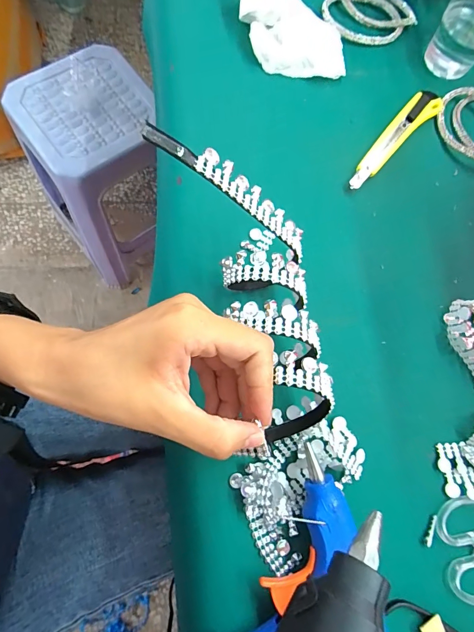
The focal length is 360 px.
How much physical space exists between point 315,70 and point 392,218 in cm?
15.7

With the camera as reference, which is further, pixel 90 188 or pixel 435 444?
pixel 90 188

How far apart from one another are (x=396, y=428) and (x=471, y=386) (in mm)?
74

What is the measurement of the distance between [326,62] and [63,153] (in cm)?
52.4

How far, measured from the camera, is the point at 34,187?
1.093m

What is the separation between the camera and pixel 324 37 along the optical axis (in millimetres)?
327

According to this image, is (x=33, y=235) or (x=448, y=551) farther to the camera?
(x=33, y=235)

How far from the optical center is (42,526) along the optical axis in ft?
1.171

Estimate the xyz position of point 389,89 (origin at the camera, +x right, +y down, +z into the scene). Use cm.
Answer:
(14.3, -21.2, 33.4)

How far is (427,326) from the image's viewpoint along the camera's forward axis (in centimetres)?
28.9

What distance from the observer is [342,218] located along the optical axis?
29.9 cm

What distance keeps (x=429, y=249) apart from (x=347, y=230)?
75mm

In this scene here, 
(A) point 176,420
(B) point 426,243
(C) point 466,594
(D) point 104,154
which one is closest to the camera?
(A) point 176,420

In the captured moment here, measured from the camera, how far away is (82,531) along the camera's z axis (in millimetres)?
339

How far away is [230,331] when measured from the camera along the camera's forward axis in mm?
170

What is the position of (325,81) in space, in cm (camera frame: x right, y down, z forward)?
(8.1, -21.4, 32.7)

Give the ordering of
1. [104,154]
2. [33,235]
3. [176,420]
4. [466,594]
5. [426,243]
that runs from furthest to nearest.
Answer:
[33,235] > [104,154] > [426,243] > [466,594] > [176,420]

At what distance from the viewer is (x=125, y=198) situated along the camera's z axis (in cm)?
110.1

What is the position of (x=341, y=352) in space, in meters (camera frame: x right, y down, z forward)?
(0.079, 0.027, 0.271)

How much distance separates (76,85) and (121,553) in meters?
0.780

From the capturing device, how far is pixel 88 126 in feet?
2.222

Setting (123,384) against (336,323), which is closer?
(123,384)

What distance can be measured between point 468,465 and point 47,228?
1133 mm
